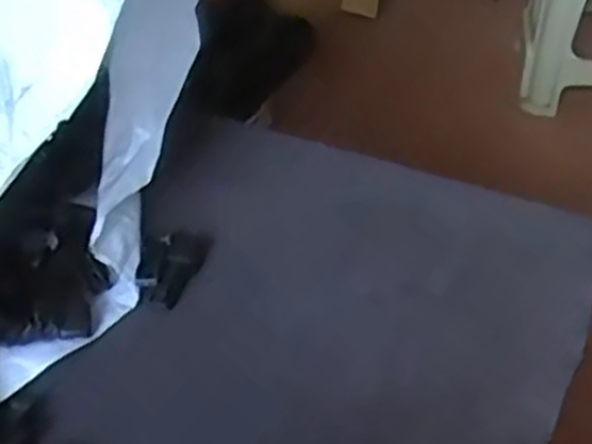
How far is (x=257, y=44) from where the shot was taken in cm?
142.0

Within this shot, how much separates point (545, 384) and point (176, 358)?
18.5 cm

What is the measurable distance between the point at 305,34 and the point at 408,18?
412mm

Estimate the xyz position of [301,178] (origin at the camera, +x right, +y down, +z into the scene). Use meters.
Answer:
(0.004, -0.028, 0.555)

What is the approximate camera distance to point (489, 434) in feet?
1.27

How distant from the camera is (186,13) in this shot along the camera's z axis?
51.7cm

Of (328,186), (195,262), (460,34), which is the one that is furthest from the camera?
(460,34)

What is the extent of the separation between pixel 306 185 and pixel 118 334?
0.526 ft

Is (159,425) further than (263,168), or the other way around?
(263,168)

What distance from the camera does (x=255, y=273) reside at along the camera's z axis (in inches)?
19.42

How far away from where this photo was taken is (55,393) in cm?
42.6

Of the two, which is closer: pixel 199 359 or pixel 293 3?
pixel 199 359

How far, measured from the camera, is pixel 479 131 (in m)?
1.65

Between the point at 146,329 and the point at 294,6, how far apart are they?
1452 millimetres

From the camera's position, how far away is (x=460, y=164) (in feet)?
5.54

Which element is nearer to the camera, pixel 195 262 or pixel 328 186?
pixel 195 262

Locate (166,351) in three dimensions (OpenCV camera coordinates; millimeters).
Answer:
(-67, 67, 444)

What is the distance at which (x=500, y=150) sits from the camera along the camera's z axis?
65.08 inches

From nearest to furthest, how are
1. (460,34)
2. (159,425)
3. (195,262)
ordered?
(159,425) → (195,262) → (460,34)

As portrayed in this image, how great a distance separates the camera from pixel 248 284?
0.49 m

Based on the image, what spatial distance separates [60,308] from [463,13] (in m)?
1.51

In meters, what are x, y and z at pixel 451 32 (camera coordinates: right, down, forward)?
(0.327, -0.397, 1.766)

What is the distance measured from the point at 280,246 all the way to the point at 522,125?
121.0cm
